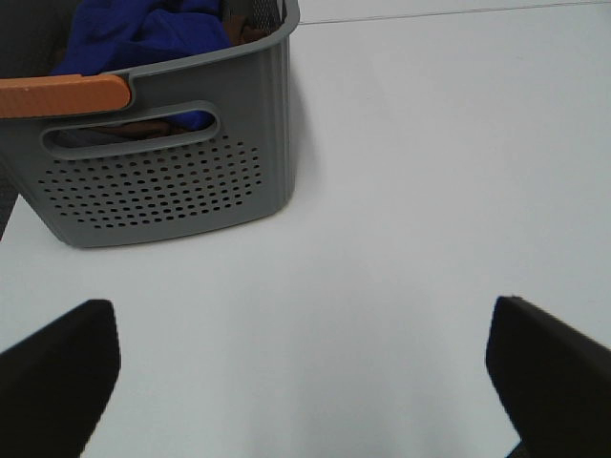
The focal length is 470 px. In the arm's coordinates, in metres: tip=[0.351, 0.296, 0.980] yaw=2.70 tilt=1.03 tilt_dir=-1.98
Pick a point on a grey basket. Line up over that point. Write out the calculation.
Grey basket: at (161, 181)
Where the gripper would land: below the picture
Offset right in the picture ≈ -0.118 m
Offset up in the picture ≈ 0.202 m
Picture right, in the arm's axes = (cos(yaw), sin(yaw)) = (cos(2.70), sin(2.70)) = (-0.904, 0.427)
Picture up, in the arm's axes = (-sin(yaw), cos(yaw)) = (-0.427, -0.904)
Move = offset right × picture right + offset up × picture up = -0.118 × (-0.904, 0.427) + 0.202 × (-0.427, -0.904) = (0.020, -0.233) m
Goal = tip + move = (0.351, 0.296) + (0.020, -0.233) = (0.371, 0.063) m
Length of the move = √(0.020² + (-0.233)²) = 0.234 m
Lined up before the move (within 0.02 m)? 0.234 ≥ 0.02, so no
